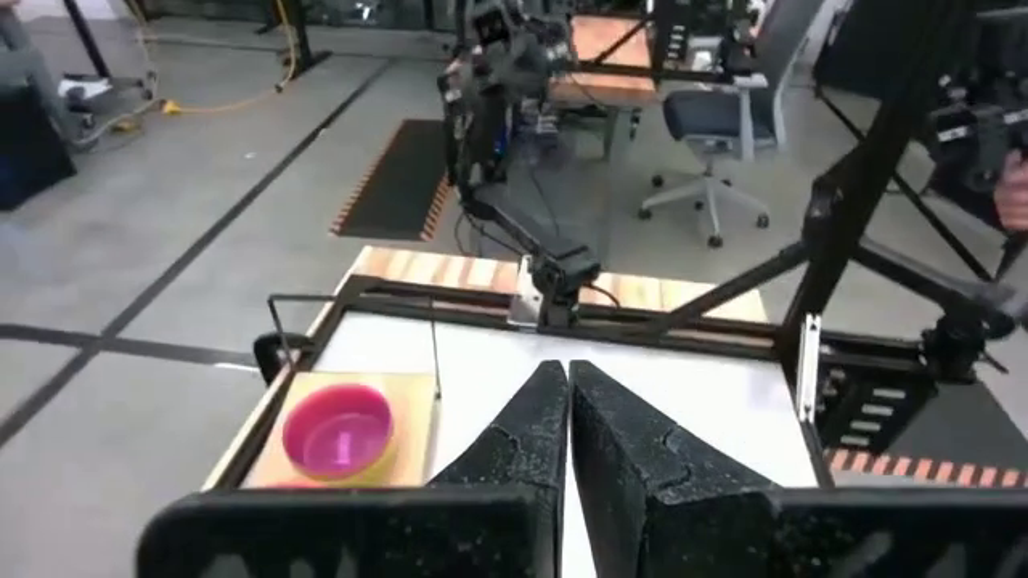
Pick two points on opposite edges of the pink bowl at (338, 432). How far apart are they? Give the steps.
Physical size ≈ 11.8 cm
Opposite edges: (285, 445), (391, 418)
Size in the image = √((391 − 285)² + (445 − 418)²) = 109 px
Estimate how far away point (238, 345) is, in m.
1.988
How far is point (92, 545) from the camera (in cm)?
141.0
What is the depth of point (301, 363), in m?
0.778
